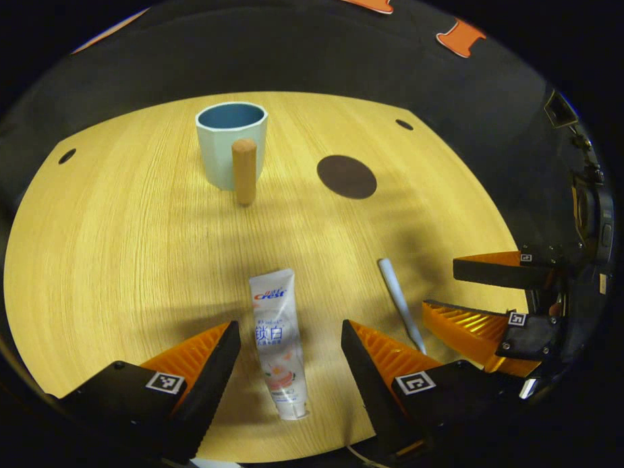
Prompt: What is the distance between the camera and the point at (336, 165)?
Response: around 32.7 centimeters

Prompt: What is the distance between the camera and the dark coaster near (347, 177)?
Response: around 31.8 centimeters

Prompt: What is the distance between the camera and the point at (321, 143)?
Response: around 35.0 centimeters

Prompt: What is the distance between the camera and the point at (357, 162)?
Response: around 34.4 centimeters

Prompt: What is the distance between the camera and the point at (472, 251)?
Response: around 32.5 centimeters

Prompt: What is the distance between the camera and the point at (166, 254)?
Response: around 19.9 centimeters

